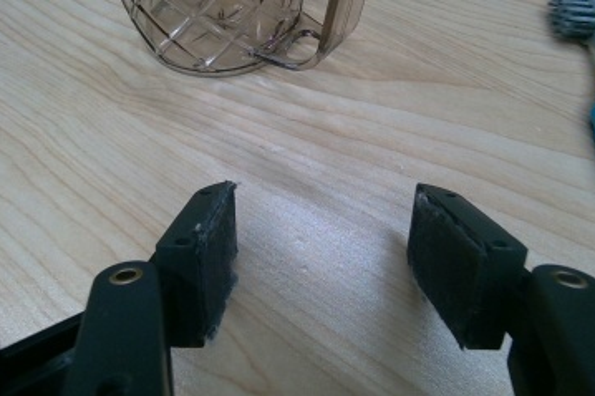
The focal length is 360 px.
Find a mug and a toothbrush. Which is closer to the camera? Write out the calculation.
Mug: pixel (212, 37), depth ≈ 12.7 cm
Toothbrush: pixel (580, 22), depth ≈ 14.9 cm
Depths: 12.7 < 14.9
Closer to the camera: mug
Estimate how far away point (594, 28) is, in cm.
14.8
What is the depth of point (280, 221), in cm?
11.3
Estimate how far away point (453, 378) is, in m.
0.091
